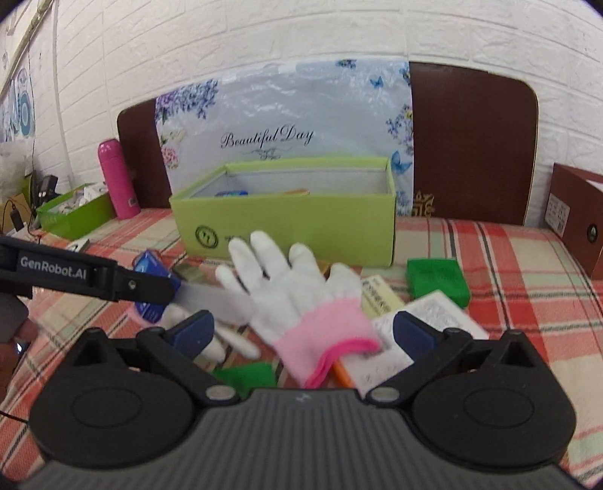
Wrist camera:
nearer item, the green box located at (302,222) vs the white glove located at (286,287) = white glove
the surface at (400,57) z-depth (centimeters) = 33.3
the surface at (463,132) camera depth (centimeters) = 33.9
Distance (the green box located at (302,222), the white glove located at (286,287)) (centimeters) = 8.6
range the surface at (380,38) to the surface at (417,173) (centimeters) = 22.1
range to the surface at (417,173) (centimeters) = 39.4
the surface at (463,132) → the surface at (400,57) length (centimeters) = 14.7
